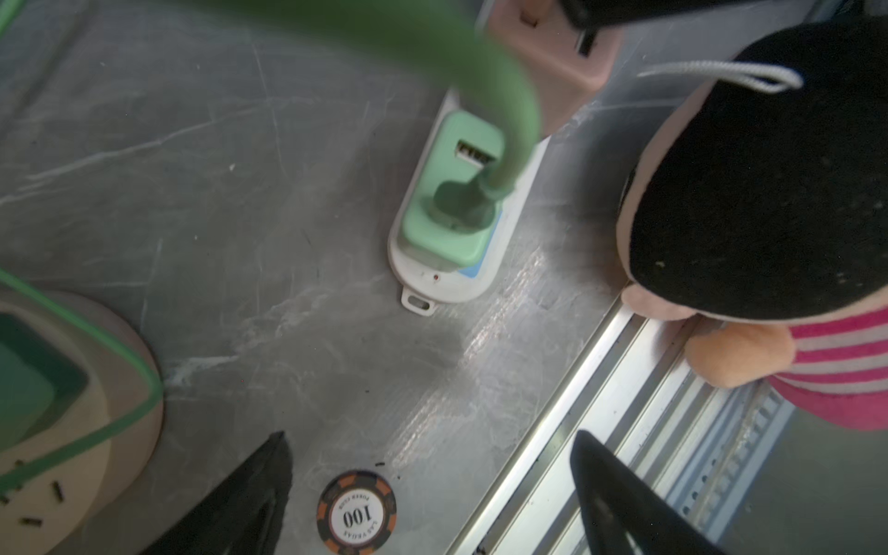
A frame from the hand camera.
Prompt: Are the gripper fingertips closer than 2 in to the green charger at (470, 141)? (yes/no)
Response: no

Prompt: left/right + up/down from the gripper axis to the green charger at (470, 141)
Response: 0.5 in right and 3.1 in up

